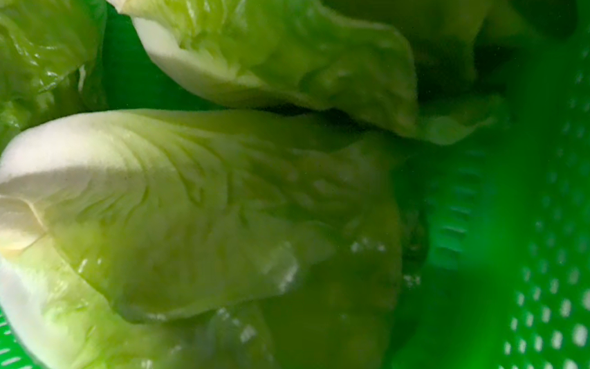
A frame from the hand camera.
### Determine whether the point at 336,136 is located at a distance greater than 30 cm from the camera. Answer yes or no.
No

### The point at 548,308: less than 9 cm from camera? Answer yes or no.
No

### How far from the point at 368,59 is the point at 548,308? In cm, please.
The distance is about 8.2 cm.

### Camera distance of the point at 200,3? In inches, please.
Its depth is about 5.3 in.

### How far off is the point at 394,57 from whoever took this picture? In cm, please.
11.5 cm, roughly.

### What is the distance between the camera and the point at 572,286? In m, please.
About 0.135 m from the camera.

